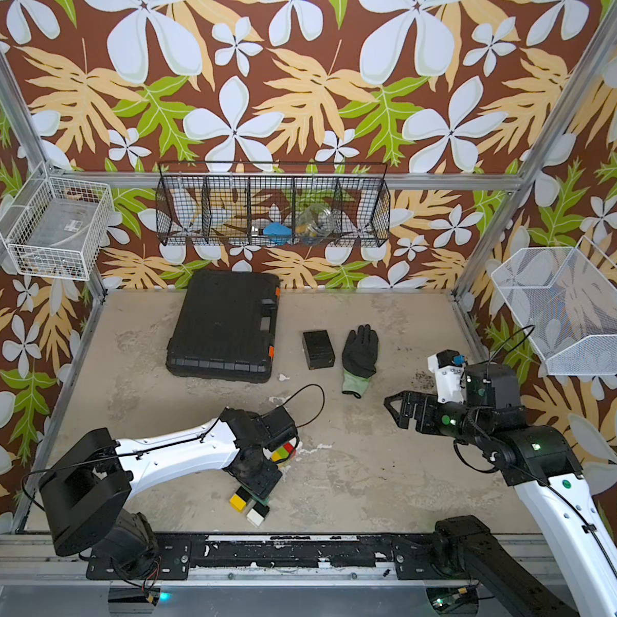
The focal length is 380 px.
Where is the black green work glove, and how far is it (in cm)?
(360, 354), 105.9 cm
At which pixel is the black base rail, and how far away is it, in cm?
(136, 557), 64.3 cm
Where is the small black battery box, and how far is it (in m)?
(320, 355), 1.013 m
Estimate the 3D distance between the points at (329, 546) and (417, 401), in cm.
37.2
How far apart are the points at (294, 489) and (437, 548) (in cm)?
29.7
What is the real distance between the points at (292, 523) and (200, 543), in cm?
19.7
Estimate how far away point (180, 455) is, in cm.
50.1
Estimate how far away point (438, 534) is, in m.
0.680
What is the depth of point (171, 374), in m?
1.018
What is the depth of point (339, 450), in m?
0.907
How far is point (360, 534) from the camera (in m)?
0.788
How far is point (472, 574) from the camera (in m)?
0.616
